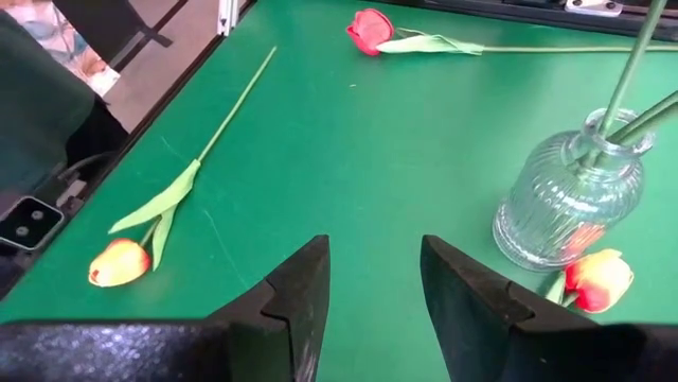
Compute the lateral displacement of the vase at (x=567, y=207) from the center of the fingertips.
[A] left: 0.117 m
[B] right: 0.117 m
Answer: B
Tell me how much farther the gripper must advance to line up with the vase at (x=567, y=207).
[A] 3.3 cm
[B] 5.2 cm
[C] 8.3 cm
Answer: C
